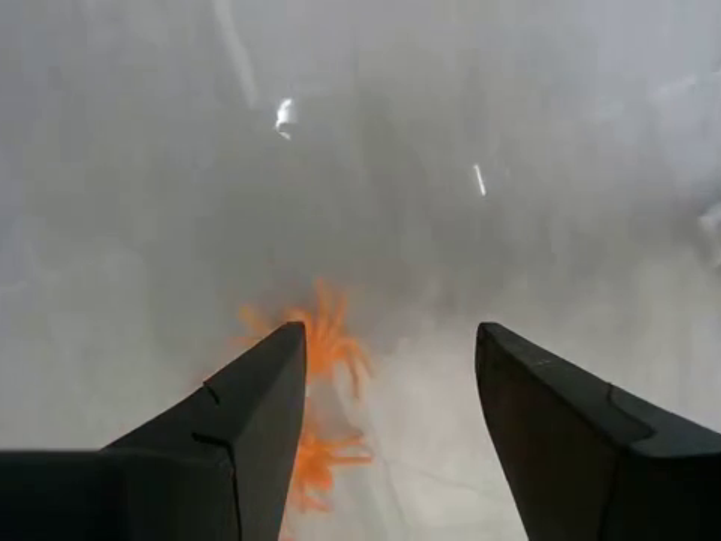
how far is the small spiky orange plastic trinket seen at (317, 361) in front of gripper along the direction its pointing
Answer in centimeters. 1.2
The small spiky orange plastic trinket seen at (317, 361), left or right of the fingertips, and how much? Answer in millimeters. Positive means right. -20
